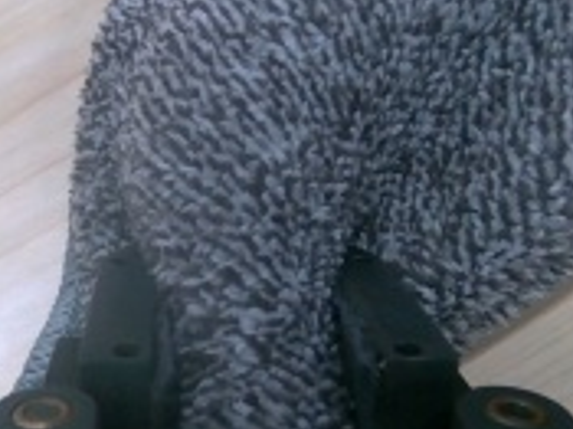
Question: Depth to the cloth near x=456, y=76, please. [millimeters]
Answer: about 101 mm

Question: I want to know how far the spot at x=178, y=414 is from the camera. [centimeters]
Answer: about 8 cm

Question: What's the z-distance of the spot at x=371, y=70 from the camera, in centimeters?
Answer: about 10 cm

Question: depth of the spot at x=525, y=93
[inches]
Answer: about 4 in

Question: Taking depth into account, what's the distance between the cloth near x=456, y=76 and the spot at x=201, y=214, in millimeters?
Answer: about 40 mm

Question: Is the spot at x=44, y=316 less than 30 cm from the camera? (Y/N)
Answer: Y

